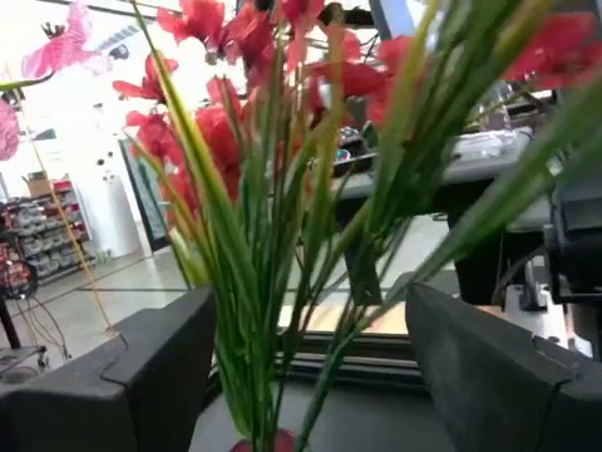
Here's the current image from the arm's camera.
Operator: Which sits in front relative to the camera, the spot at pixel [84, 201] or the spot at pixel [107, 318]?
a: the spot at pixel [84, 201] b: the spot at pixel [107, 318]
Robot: b
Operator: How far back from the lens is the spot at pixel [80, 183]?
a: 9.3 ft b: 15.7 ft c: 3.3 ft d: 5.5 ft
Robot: b
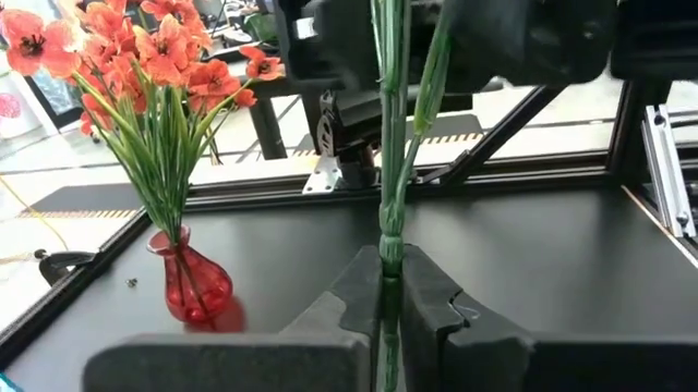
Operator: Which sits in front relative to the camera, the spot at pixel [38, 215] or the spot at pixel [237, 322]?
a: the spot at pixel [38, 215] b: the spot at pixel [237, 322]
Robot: b
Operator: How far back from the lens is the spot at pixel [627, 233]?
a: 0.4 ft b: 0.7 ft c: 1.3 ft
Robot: c
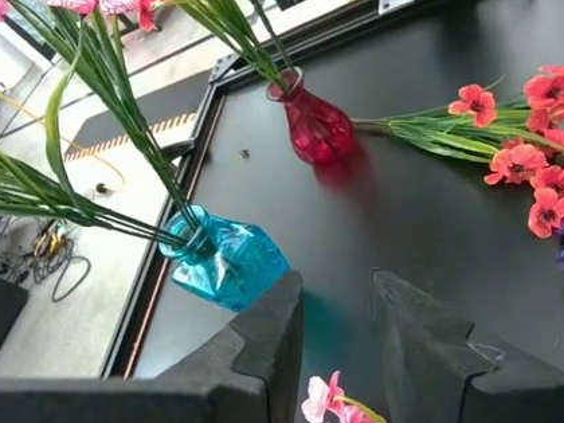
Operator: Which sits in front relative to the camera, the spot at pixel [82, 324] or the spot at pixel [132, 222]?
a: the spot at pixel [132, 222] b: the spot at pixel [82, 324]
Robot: a
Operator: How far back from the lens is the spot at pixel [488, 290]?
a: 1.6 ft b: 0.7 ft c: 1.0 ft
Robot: c
